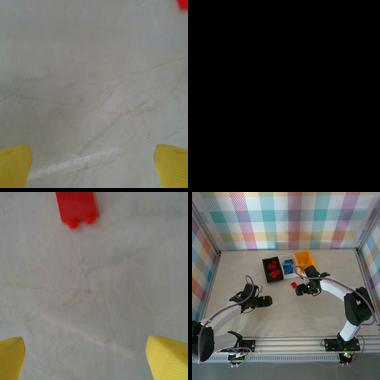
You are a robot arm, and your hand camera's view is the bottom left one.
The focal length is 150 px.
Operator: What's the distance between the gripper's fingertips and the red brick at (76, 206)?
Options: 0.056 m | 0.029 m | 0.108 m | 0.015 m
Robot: 0.108 m
